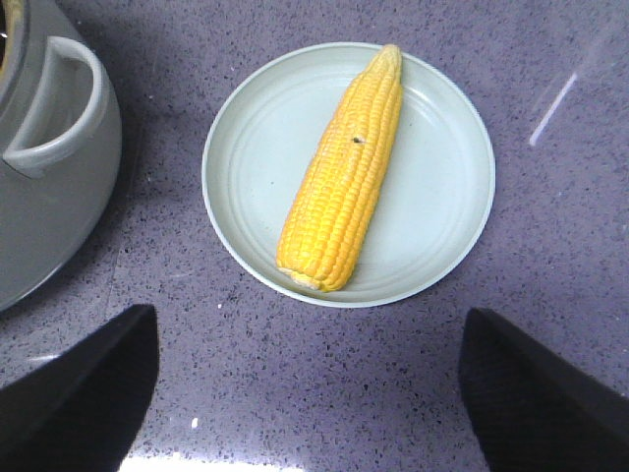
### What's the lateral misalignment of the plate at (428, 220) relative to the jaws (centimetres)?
8.0 to the right

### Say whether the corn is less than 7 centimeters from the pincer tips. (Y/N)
N

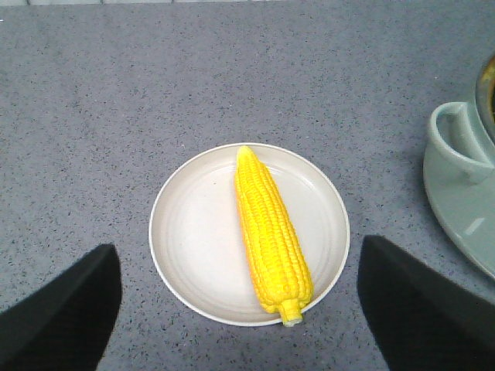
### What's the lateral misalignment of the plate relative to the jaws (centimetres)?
3.8 to the left

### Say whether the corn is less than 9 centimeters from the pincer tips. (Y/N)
N

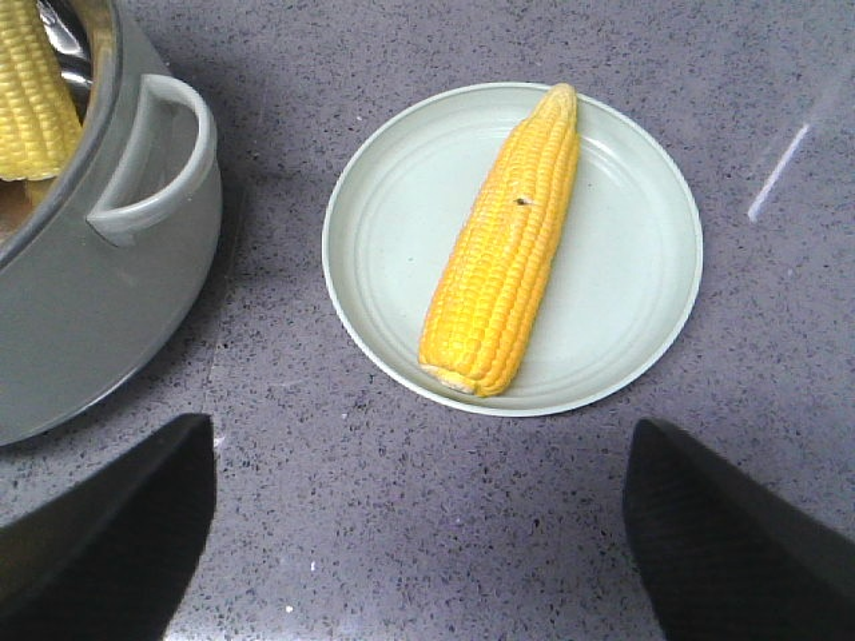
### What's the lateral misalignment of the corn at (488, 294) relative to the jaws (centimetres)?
3.0 to the right

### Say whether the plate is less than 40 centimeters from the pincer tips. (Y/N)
Y

